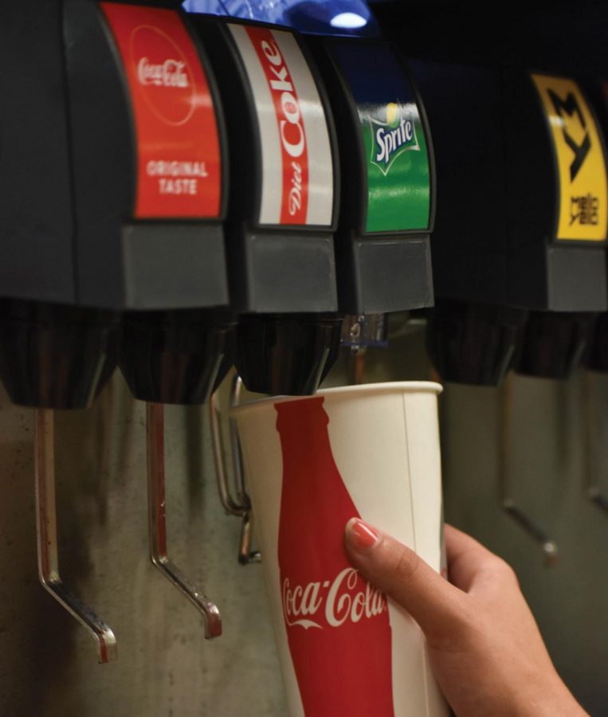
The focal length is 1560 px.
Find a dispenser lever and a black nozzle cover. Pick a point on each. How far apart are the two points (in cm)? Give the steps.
Dispenser lever: at (52, 539), depth ~ 70.9 cm
Black nozzle cover: at (176, 354), depth ~ 66.1 cm
Offset in the image plane ~ 10.3 cm
Depth offset = 70.9 - 66.1 = 4.8 cm
Straight-line distance = sqrt(offset in the image plane**2 + depth offset**2) = sqrt(10.3**2 + 4.8**2) = 11.4 cm
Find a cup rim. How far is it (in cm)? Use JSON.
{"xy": [345, 390], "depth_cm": 69.9}
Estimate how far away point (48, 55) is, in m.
0.60
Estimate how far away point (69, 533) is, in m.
0.76
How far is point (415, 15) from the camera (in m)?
0.80
